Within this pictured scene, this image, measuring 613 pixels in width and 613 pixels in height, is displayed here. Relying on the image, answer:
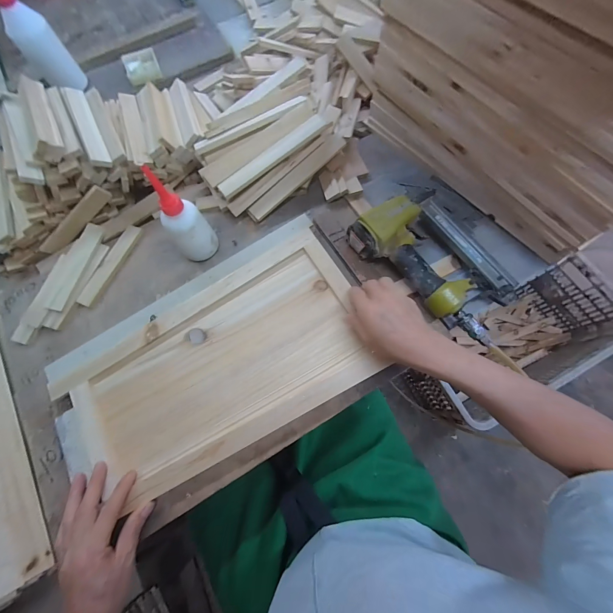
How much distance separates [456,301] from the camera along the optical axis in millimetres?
385

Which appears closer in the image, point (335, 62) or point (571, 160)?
point (571, 160)

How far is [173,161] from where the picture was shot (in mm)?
479

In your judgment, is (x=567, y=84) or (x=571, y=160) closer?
(x=567, y=84)

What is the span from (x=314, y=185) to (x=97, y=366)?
45.7cm

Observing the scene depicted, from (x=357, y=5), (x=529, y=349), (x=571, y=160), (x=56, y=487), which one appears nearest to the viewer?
(x=571, y=160)

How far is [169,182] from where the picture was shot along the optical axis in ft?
1.64

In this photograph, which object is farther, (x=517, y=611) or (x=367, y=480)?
(x=367, y=480)

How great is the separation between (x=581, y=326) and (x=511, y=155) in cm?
91.1

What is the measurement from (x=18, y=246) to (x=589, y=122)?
31.89 inches

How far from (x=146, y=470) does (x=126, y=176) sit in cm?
45.6

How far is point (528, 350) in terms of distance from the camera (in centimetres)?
96.7

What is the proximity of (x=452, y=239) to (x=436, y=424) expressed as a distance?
80.3 cm

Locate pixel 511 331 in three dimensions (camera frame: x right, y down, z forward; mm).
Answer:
(741, 91, 997)

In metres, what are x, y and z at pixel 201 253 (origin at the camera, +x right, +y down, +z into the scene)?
(-0.169, -0.085, 0.444)

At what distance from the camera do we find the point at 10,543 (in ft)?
1.10

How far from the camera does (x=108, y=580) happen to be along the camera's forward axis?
0.947 ft

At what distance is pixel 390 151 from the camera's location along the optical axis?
1.775 ft

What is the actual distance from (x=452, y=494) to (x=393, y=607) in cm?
96.8

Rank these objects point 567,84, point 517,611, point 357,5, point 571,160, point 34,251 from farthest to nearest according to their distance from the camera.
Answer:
point 357,5, point 34,251, point 571,160, point 567,84, point 517,611

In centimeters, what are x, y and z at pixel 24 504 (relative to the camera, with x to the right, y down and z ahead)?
(-36.6, 25.7, 35.7)

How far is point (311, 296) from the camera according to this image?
0.44 metres

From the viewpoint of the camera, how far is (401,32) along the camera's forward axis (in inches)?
15.92
